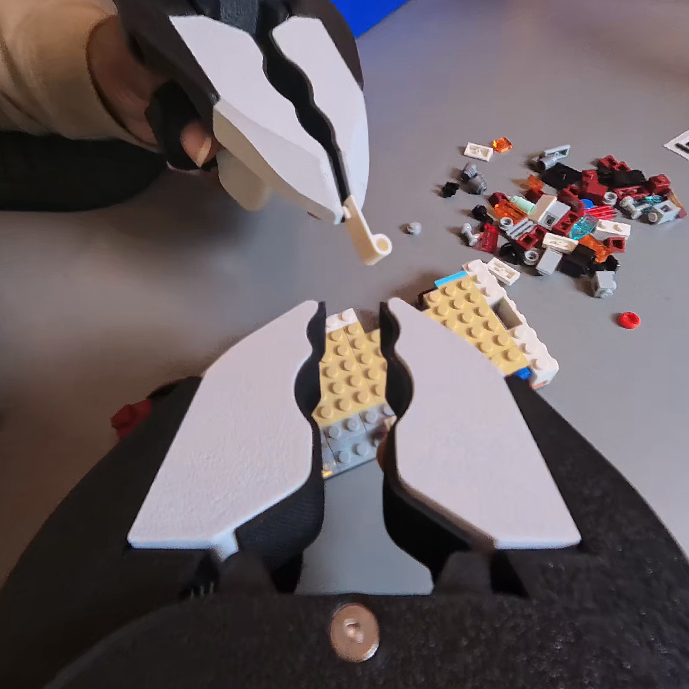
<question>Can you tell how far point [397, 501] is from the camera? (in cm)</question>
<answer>Roughly 7.3 centimetres from the viewpoint.</answer>
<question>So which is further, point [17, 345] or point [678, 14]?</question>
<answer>Point [678, 14] lies farther out.</answer>
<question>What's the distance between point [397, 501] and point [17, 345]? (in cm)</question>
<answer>Looks like 25.3 centimetres.</answer>
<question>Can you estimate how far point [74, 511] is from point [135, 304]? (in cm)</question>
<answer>~19.7 centimetres</answer>
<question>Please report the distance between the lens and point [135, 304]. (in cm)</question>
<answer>Looks like 24.4 centimetres.</answer>
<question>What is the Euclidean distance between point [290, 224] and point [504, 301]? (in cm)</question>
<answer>13.6 centimetres or so.</answer>
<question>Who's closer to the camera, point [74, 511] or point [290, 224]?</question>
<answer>Should be point [74, 511].</answer>
